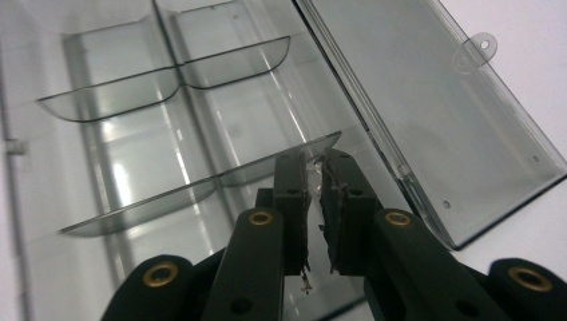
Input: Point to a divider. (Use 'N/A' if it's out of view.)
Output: x=201, y=194
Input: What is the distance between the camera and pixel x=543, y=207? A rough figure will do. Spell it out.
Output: Sixteen centimetres.
